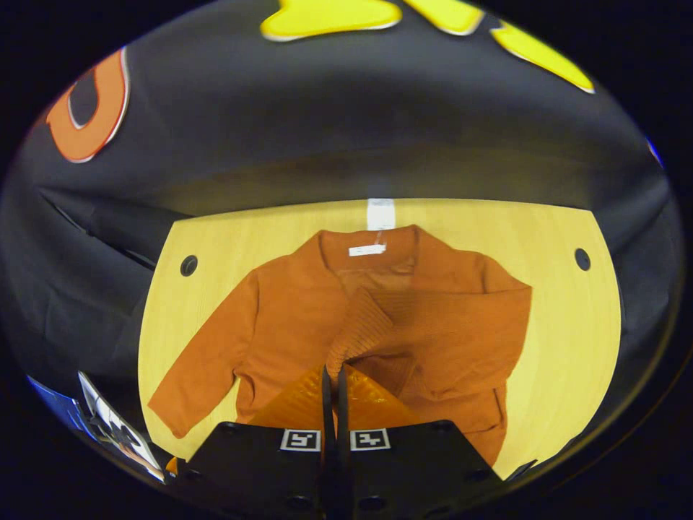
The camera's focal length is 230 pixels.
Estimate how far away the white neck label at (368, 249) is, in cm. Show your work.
Actual size ≈ 6.2 cm
Edges: (348, 252), (385, 247)
Size in the image = sqrt((385 - 348)^2 + (252 - 247)^2) = 37 px
Depth = focal length * actual size / size in the image = 230 * 6.2 / 37 = 38.5 cm
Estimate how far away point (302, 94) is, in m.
0.170
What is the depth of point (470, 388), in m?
0.236
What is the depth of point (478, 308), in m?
0.283
